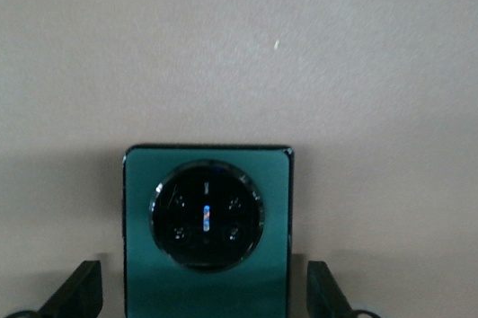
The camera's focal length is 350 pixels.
If I'm the end effector, what's the offset to the dark green phone at pixel 208,207 from my fingertips (centimetres)? Reply in plain English.
=> 0.3 centimeters right, 3.6 centimeters up and 2.0 centimeters back to reach the dark green phone at pixel 208,207.
